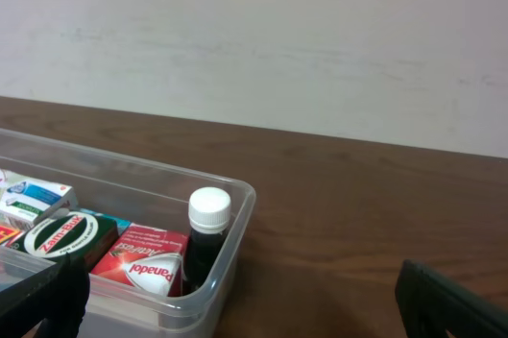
[INFO] forward reach from fingertips to the white cap seen at (209, 199): 5 inches.
[INFO] sideways move to the white cap seen at (209, 199): Left by 1 inch.
[INFO] left or right from the jaws to the green ointment box seen at (79, 233): Left.
[INFO] gripper tip distance to the container seen at (133, 188): 9 inches.
[INFO] jaw tips to the green ointment box seen at (79, 233) forward along the tool axis: 6 inches.
